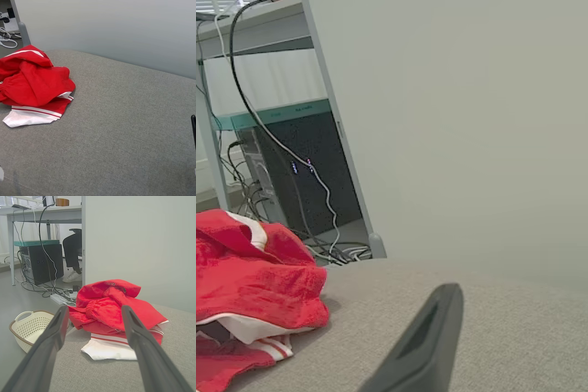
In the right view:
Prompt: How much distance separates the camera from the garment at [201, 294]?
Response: 0.432 m

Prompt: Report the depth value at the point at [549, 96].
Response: 0.694 m

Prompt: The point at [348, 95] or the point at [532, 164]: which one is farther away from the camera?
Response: the point at [348, 95]

